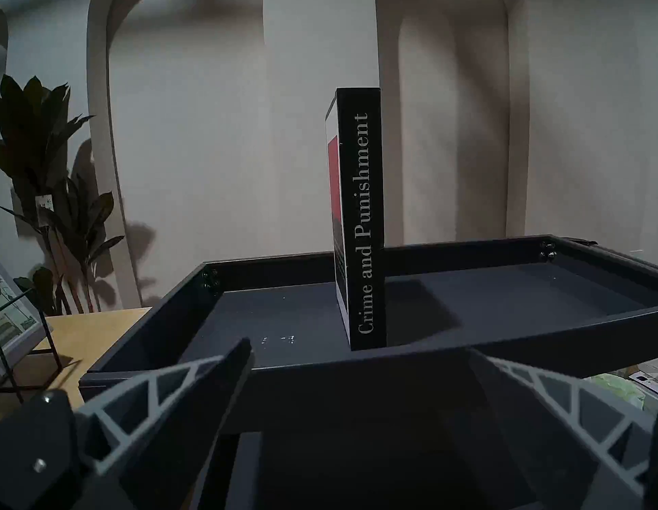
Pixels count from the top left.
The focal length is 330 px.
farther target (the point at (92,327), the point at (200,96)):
The point at (200,96)
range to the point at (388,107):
5.4 ft
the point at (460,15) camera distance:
5.2 ft
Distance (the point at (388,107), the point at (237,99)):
2.4 ft
